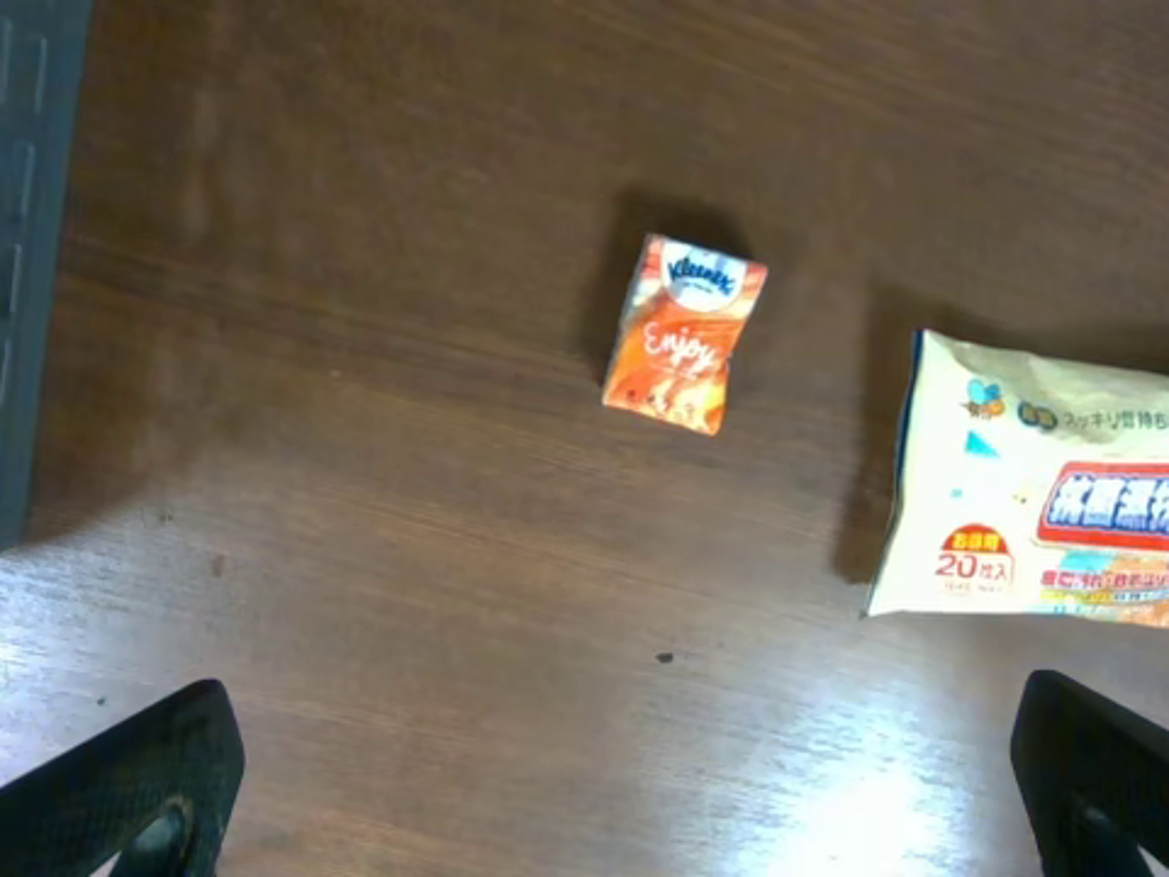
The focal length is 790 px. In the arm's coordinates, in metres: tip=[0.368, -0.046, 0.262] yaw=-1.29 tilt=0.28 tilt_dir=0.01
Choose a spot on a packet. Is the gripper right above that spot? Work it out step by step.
Packet: at (1114, 490)
Spot straight below the gripper: (586, 403)
Offset right in the image ≈ 0.233 m
Offset up in the image ≈ -0.034 m
Image right, in the arm's axes = (cos(yaw), sin(yaw)) = (cos(-1.29), sin(-1.29)) = (0.277, -0.961)
Image up, in the arm's axes = (-sin(yaw), cos(yaw)) = (0.961, 0.277)
Move = offset right × image right + offset up × image up = 0.233 × (0.277, -0.961) + (-0.034) × (0.961, 0.277) = (0.032, -0.233) m
New position = tip + move = (0.368, -0.046) + (0.032, -0.233) = (0.400, -0.279) m
Length of the move = √(0.032² + (-0.233)²) = 0.235 m
Lined up (within 0.02 m)? 0.235 ≥ 0.02, so no
